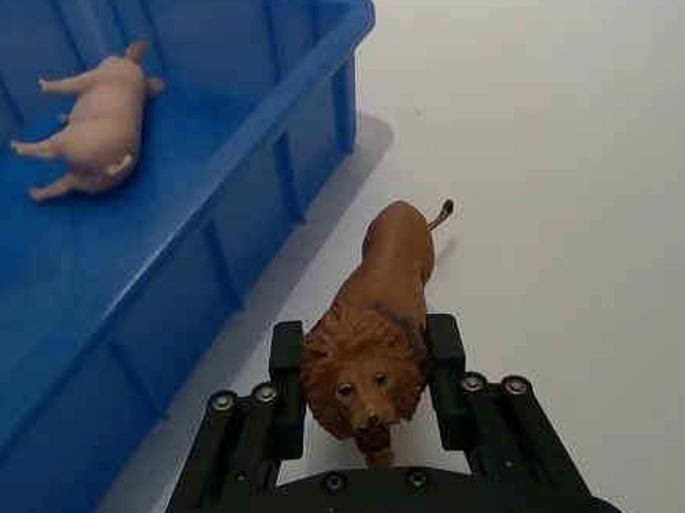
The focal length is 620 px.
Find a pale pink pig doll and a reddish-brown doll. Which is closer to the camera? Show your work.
Pale pink pig doll: at (91, 120), depth ≈ 27.2 cm
Reddish-brown doll: at (390, 267), depth ≈ 17.7 cm
Depths: 17.7 < 27.2
Closer: reddish-brown doll
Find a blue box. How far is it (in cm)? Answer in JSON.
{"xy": [212, 18], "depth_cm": 29.2}
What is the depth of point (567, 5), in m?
0.373
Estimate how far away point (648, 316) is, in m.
0.224
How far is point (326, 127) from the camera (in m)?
0.260
